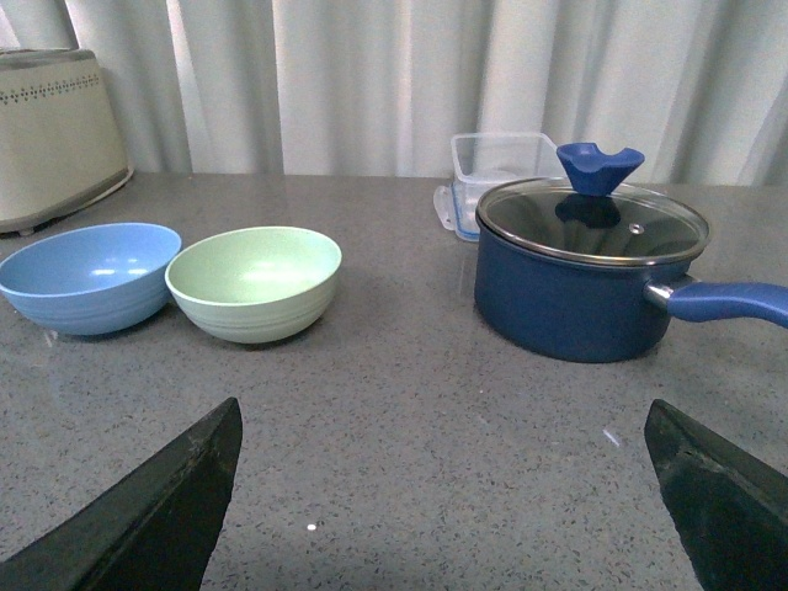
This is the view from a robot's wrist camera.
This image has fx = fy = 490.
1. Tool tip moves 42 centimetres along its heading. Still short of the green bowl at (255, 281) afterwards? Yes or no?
no
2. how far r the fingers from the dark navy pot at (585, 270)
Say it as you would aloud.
twenty-five centimetres
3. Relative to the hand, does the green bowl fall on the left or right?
left
